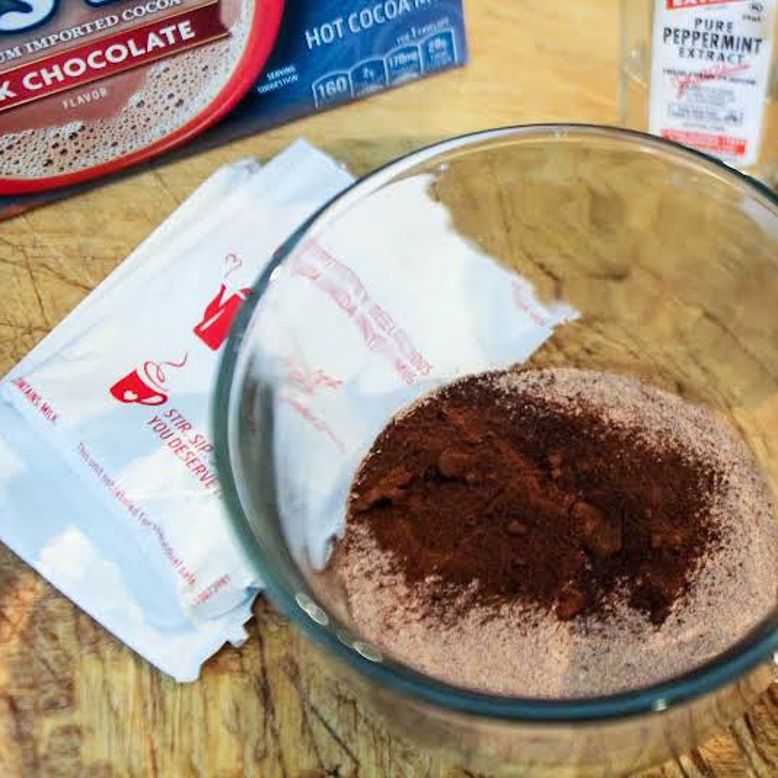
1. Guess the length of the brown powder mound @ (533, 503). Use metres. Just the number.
0.061
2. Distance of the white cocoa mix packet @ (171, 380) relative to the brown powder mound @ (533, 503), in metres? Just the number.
0.076
